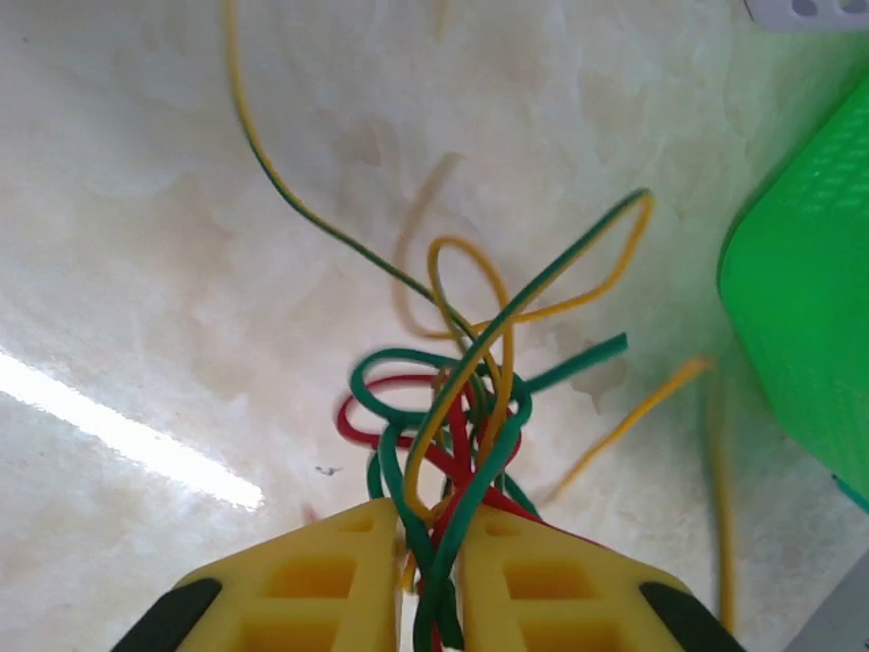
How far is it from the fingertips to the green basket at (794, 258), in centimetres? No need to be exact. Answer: about 20cm
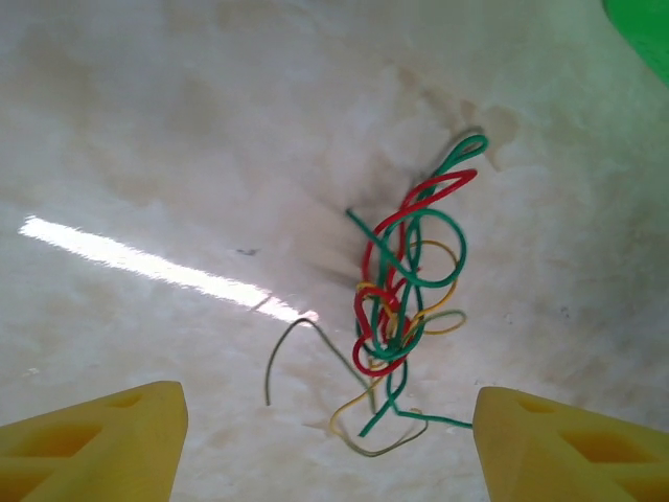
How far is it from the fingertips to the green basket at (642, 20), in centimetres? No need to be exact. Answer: about 20cm
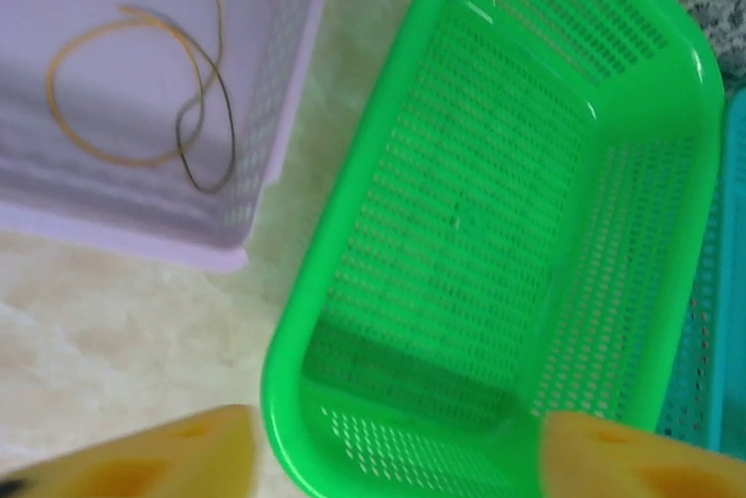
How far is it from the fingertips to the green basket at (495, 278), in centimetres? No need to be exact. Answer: about 31cm
